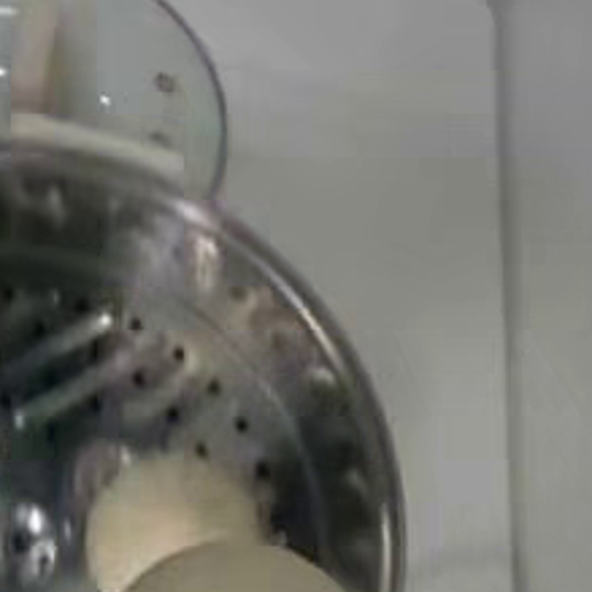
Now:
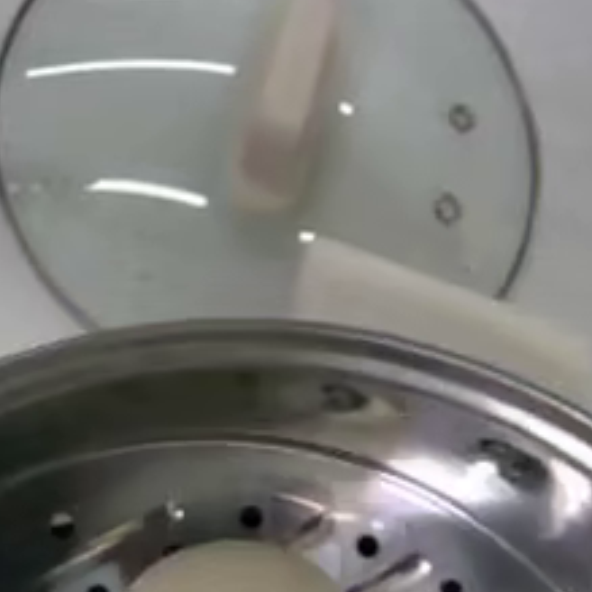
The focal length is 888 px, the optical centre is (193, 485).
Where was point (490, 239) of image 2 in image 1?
[195, 163]
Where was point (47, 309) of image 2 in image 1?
out of view
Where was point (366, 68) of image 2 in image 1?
[94, 53]
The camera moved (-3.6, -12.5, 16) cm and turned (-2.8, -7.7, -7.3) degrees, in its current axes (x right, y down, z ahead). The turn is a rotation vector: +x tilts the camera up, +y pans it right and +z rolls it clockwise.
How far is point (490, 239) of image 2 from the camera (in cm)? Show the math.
Match in image 1: (195, 163)
Lens distortion: small
Corrected for the turn = (195, 163) rotated by (2.8, 7.7, 7.3) degrees = (361, 119)
Disparity in x = 361 - 490 = -129 px
Pixels from centre = 361 - 193 = 168 px
Depth = (focal length * move right - pixels from centre * move ahead) / disparity = (888 * (-3.6) - 168 * 16) / (-129) = (-3196.8 - 2688) / (-129) = -5884.8 / (-129) = 45.6 cm
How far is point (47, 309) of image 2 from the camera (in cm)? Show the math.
Match in image 1: out of view, so can't triangulate
Depth by eye ≈ 41.6 cm
